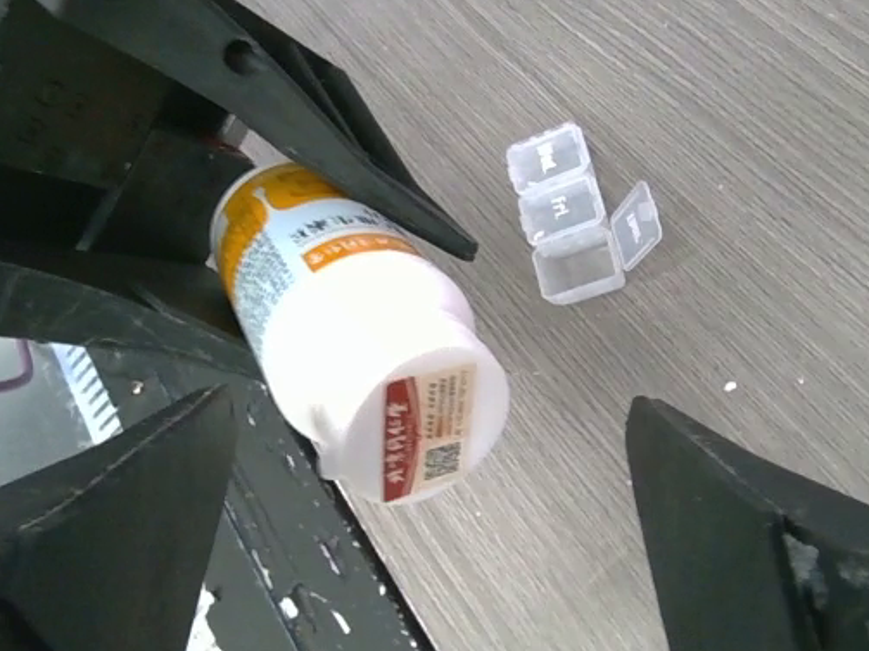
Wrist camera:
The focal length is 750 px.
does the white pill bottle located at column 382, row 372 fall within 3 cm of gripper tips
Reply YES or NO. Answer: YES
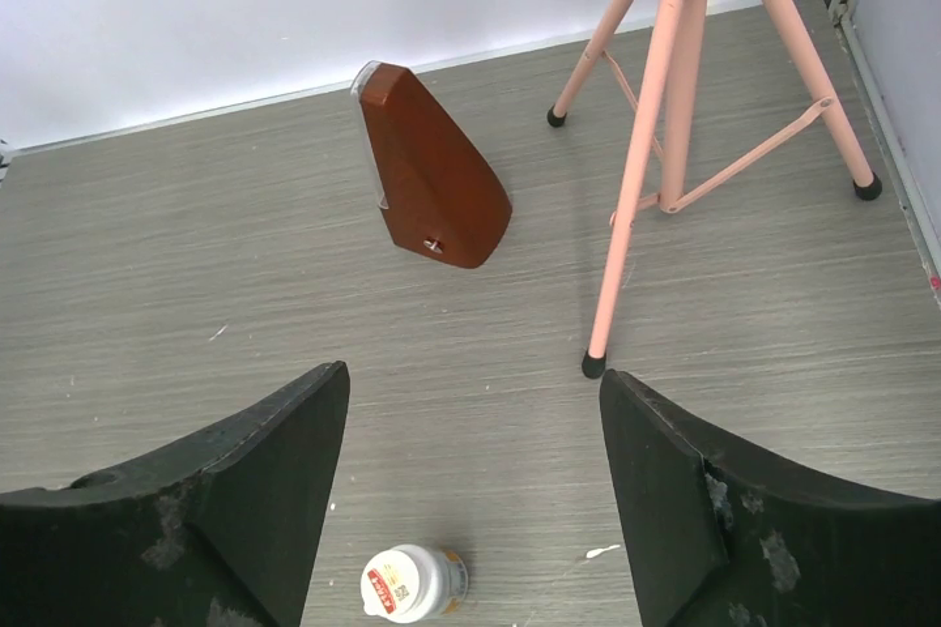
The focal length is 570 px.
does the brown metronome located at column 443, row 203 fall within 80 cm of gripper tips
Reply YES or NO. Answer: YES
